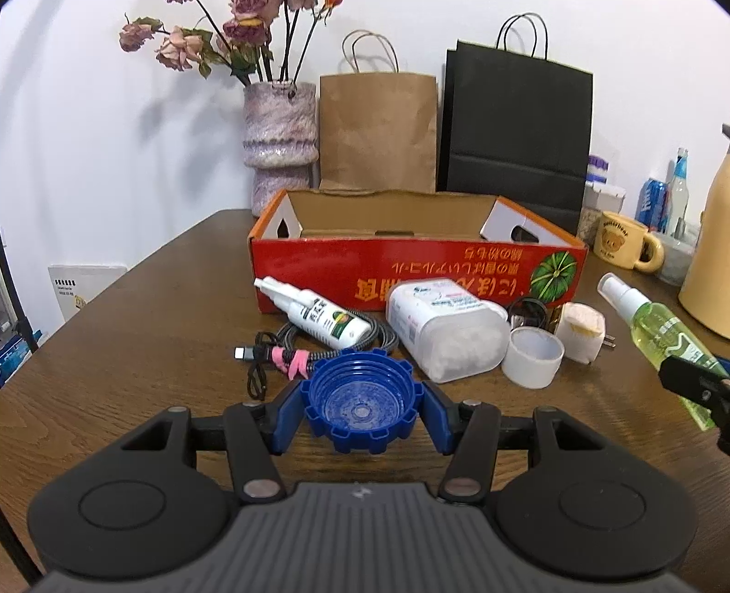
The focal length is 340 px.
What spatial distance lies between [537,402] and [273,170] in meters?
0.505

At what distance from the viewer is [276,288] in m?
0.257

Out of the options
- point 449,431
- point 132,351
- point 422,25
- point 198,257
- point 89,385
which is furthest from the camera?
point 422,25

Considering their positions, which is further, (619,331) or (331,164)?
(331,164)

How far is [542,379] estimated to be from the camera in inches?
8.51

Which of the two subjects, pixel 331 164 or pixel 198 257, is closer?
pixel 198 257

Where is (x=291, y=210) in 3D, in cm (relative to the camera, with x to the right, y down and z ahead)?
(-10.1, -11.9, 45.8)

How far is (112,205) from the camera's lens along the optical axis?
68.4 cm

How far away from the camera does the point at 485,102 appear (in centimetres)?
45.6

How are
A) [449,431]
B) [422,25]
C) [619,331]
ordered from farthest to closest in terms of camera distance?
[422,25] > [619,331] > [449,431]

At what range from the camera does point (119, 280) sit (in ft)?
1.161

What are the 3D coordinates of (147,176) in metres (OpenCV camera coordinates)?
(-0.509, -0.285, 0.650)

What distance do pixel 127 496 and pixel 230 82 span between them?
2.393 feet

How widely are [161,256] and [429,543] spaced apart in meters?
0.486

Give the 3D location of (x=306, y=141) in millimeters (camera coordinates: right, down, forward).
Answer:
(-96, -258, 523)

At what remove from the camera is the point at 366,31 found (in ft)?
1.623

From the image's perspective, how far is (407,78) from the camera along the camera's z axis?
0.494 meters

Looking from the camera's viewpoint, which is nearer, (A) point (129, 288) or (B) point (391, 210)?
(A) point (129, 288)

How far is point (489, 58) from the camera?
423 mm

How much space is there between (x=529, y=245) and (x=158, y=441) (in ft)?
1.014

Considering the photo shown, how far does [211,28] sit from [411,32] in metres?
0.397

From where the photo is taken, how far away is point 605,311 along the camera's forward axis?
12.86 inches

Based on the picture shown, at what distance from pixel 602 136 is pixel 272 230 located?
27.07 inches
